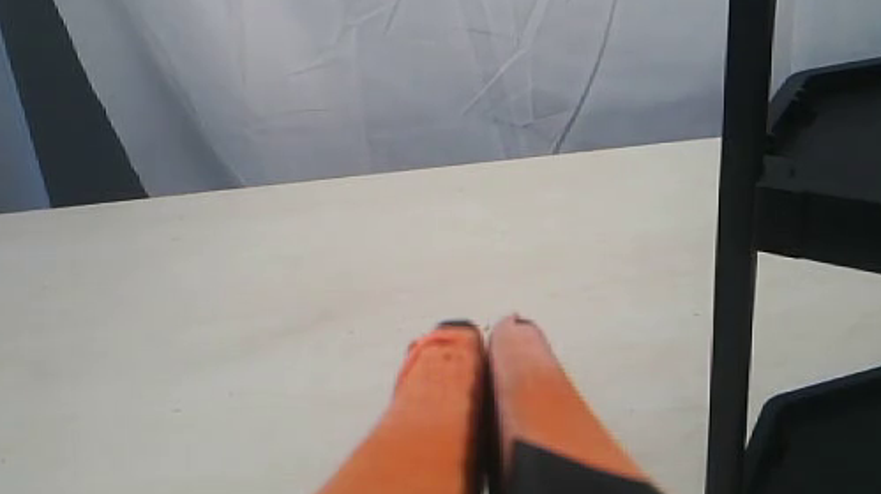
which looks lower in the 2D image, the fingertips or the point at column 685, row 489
the point at column 685, row 489

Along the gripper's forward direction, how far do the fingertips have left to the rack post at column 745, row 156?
5.9 in

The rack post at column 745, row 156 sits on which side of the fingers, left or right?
right

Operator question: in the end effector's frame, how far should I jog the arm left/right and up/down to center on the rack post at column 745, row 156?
3.2 in to the right and 1.0 in down

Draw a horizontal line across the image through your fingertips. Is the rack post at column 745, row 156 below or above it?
above

